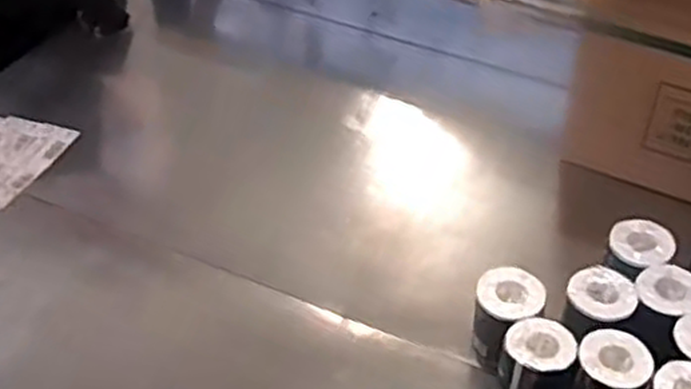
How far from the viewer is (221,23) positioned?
2218 mm

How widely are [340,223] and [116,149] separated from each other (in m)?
0.827

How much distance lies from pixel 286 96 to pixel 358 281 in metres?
0.404

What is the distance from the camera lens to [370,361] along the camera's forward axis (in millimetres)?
1123

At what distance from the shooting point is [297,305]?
1.177 meters

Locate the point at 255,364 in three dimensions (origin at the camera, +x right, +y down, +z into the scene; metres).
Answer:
(-0.124, 0.239, 1.140)

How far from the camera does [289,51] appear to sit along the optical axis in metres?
1.855

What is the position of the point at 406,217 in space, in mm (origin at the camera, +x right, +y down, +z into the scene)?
(103, 39, 1334)

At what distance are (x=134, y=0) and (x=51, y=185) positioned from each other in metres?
0.460

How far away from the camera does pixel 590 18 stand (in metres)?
1.228

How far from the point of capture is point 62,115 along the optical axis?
70.23 inches

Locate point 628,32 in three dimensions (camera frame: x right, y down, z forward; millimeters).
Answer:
(417, -235, 1204)

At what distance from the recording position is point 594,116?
132.1 cm

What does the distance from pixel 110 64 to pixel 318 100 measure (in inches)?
21.22

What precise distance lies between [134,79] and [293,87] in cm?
63.4

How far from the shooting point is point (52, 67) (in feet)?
5.727

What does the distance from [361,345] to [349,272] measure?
20.7 cm

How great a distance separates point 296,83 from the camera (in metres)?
1.539
